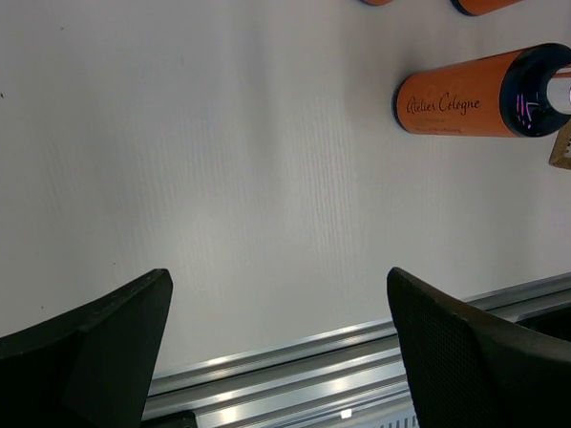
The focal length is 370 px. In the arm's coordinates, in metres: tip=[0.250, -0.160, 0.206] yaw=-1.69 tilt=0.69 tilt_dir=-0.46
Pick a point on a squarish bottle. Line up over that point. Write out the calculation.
Squarish bottle: pixel (518, 93)
Going straight down, the gripper lands at: (219, 205)
Error right in the picture: about 0.167 m
Error up in the picture: about 0.081 m
Picture right, in the arm's axes = (cos(yaw), sin(yaw)) = (cos(-1.69), sin(-1.69)) = (-0.119, -0.993)
Picture up, in the arm's axes = (-sin(yaw), cos(yaw)) = (0.993, -0.119)
Move = error right * picture right + error up * picture up = 0.167 * (-0.119, -0.993) + 0.081 * (0.993, -0.119) = (0.061, -0.175) m
Target = tip + move = (0.250, -0.160) + (0.061, -0.175) = (0.311, -0.335) m
Length of the move = sqrt(0.061^2 + (-0.175)^2) = 0.185 m
Lined up already (within 0.02 m)? 0.185 >= 0.02, so no
